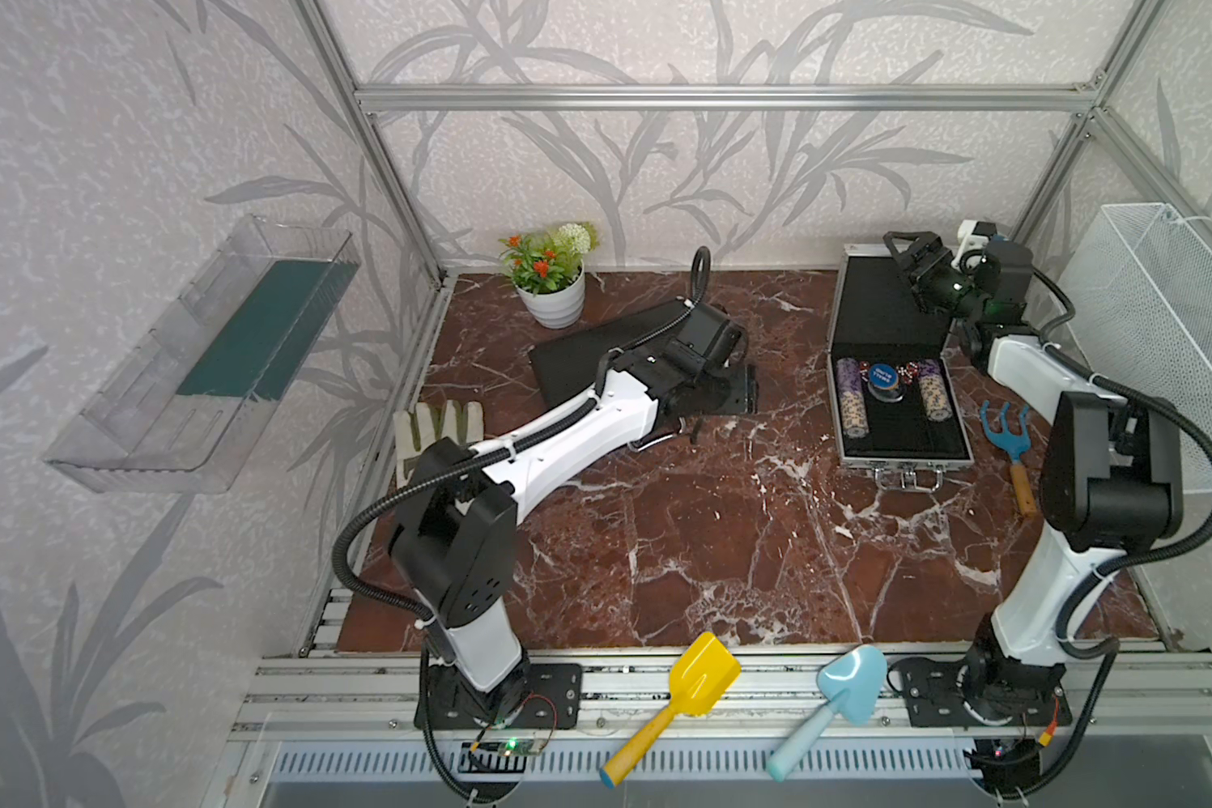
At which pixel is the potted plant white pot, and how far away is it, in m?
(546, 266), 1.029 m
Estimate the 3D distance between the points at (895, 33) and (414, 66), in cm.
74.8
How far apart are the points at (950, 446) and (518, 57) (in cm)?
92.3
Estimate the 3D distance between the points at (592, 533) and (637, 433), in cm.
37.1
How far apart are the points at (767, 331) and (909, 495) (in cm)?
38.1
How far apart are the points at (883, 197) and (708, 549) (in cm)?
72.3
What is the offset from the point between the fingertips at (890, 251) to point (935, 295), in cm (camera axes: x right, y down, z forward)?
3.5, 7.3, -9.1
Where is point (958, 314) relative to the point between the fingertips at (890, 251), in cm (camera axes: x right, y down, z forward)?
5.6, 10.1, -11.6
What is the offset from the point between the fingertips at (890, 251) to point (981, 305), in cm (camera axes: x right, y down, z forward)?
6.1, 9.1, -17.1
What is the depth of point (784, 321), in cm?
115.4
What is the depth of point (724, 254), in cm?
124.8
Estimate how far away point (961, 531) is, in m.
0.891
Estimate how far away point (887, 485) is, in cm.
94.0
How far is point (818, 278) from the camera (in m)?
1.224
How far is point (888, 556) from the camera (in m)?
0.868
